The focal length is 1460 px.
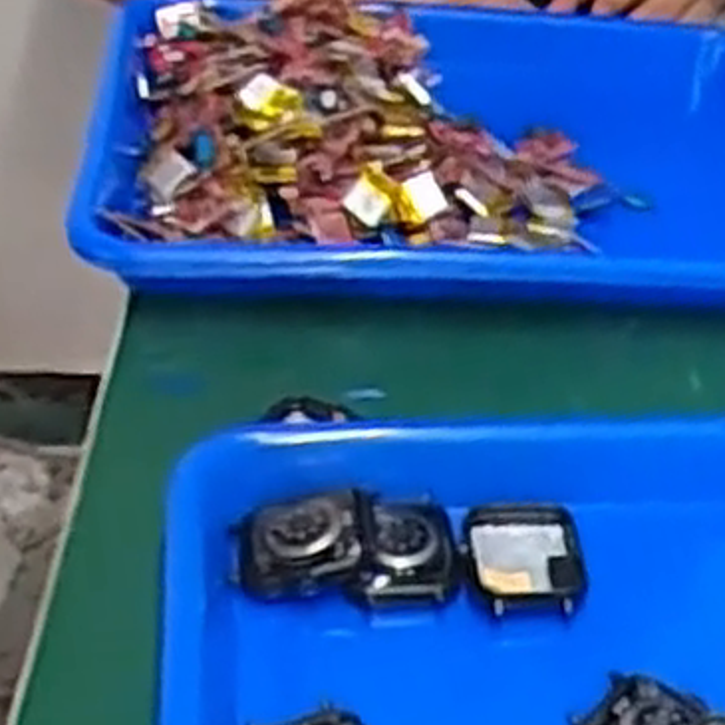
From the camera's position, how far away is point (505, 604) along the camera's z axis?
45.9cm

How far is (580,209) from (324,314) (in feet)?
0.439

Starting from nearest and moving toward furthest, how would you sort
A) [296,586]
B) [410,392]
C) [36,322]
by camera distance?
[296,586] → [410,392] → [36,322]

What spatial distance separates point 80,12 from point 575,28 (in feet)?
1.998

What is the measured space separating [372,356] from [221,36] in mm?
219

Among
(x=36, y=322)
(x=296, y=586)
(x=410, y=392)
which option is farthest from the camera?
(x=36, y=322)

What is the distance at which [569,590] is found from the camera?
456 mm

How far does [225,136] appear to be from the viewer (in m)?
0.644

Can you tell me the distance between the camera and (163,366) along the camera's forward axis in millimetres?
559

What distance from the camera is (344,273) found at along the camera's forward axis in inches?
22.49

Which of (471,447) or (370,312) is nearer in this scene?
(471,447)

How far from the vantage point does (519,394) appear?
55.6cm

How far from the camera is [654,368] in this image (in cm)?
57.8

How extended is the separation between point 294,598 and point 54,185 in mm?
1000

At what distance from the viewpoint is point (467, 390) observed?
0.560 m

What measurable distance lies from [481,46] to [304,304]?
0.226 metres

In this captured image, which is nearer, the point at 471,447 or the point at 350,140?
the point at 471,447

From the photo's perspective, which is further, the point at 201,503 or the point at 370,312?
the point at 370,312

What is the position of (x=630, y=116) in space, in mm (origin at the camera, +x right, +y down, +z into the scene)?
(145, -133, 779)

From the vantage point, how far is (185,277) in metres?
0.569

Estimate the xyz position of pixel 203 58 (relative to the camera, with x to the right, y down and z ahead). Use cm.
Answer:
(-7.5, -14.4, 70.2)

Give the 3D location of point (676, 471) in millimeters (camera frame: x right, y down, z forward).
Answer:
(108, 38, 496)

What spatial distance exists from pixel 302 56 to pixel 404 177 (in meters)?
0.099
